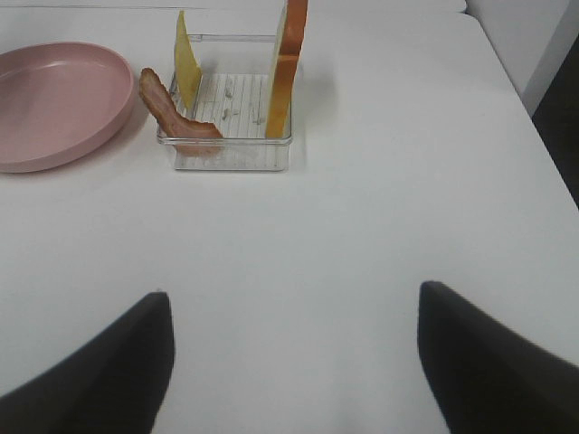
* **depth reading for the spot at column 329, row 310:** 37.0 cm
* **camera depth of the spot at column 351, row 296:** 37.9 cm
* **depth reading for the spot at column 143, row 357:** 9.7 cm
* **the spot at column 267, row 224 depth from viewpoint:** 42.7 cm
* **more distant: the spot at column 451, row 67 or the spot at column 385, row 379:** the spot at column 451, row 67
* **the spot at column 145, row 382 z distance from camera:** 9.8 cm
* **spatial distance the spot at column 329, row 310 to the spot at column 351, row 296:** 2.3 cm
